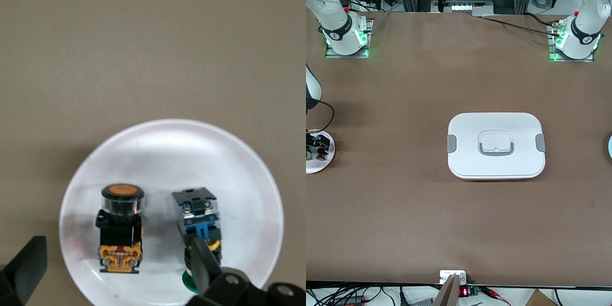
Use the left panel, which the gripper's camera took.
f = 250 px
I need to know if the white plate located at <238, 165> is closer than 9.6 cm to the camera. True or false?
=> false
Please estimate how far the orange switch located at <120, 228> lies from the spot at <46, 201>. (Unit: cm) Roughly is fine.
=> ~8 cm
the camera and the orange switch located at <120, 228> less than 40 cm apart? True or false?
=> true
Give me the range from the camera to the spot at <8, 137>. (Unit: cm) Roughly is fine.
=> ~20 cm
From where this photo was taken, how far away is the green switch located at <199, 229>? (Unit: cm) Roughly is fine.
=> ~19 cm
